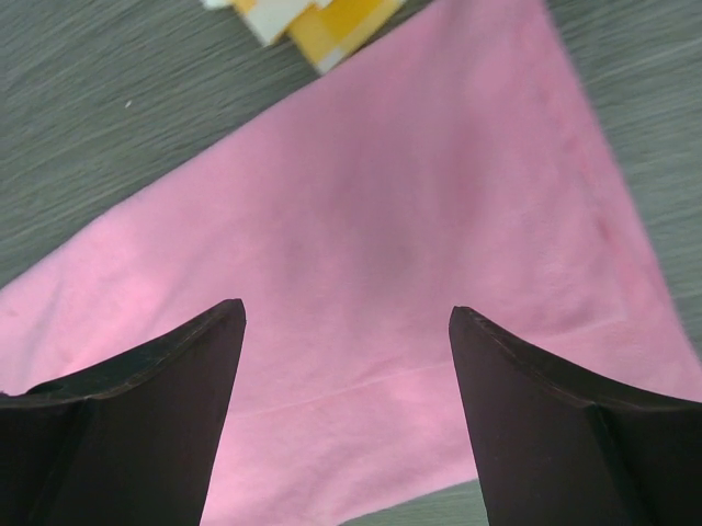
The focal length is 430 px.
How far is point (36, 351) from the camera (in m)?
0.26
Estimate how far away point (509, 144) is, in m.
0.17
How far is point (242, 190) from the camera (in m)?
0.20
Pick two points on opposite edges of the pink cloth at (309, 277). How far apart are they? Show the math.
Actual size ≈ 20.5 cm
Edges: (247, 125), (401, 500)
Size in the image = √((401 − 247)² + (500 − 125)²) = 405 px
